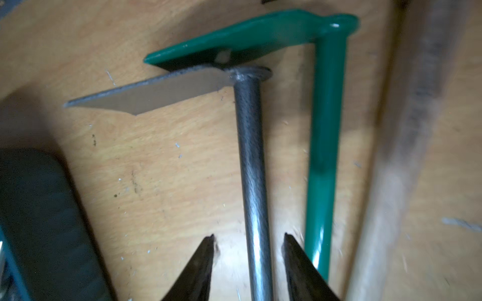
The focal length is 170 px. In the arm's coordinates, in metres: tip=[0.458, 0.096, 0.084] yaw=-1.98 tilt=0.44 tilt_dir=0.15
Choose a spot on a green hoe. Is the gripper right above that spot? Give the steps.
Green hoe: at (324, 130)
Spot straight below the gripper: (255, 216)
Error right in the picture ≈ 0.047 m
Error up in the picture ≈ 0.062 m
Picture right, in the arm's axes = (cos(yaw), sin(yaw)) = (cos(-1.98), sin(-1.98)) = (-0.398, -0.917)
Picture up, in the arm's axes = (-sin(yaw), cos(yaw)) = (0.917, -0.398)
Move = error right × picture right + error up × picture up = 0.047 × (-0.398, -0.917) + 0.062 × (0.917, -0.398) = (0.038, -0.068) m
Goal = tip + move = (0.458, 0.096) + (0.038, -0.068) = (0.496, 0.028) m
Distance to move = √(0.038² + (-0.068)²) = 0.078 m
Lined up (within 0.02 m)? 0.078 ≥ 0.02, so no
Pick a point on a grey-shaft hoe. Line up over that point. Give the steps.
Grey-shaft hoe: at (250, 156)
Spot straight below the gripper: (255, 216)
Error right in the picture ≈ -0.005 m
Error up in the picture ≈ 0.042 m
Picture right, in the arm's axes = (cos(yaw), sin(yaw)) = (cos(-1.98), sin(-1.98)) = (-0.398, -0.917)
Picture up, in the arm's axes = (-sin(yaw), cos(yaw)) = (0.917, -0.398)
Move = error right × picture right + error up × picture up = -0.005 × (-0.398, -0.917) + 0.042 × (0.917, -0.398) = (0.041, -0.012) m
Goal = tip + move = (0.458, 0.096) + (0.041, -0.012) = (0.499, 0.084) m
Distance to move = √(0.041² + (-0.012)²) = 0.043 m
Lined up before moving (within 0.02 m)? 0.043 ≥ 0.02, so no
